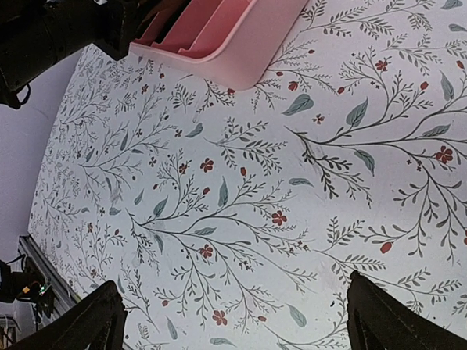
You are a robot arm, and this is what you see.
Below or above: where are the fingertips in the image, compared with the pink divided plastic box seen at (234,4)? Below.
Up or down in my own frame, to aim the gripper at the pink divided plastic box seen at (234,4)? Up.
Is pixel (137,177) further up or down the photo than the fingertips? Up.
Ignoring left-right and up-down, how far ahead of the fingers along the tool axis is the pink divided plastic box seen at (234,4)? 26.5 centimeters forward.
